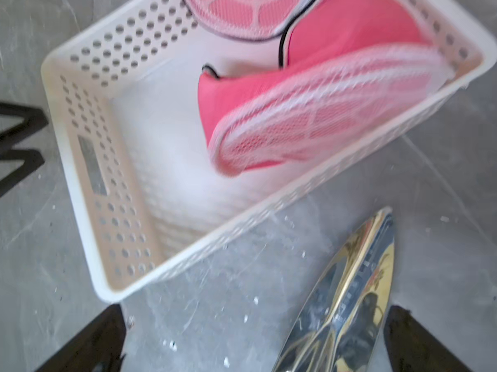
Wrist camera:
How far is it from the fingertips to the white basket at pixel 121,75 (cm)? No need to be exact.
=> 34 centimeters from the fingertips.
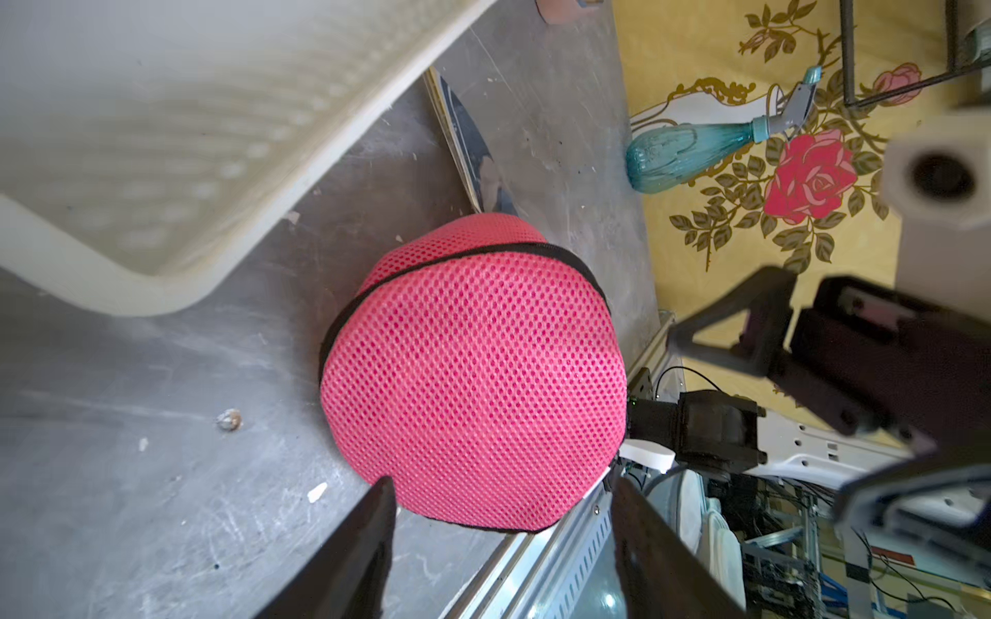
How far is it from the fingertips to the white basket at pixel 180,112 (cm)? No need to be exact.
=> 20 centimeters from the fingertips.
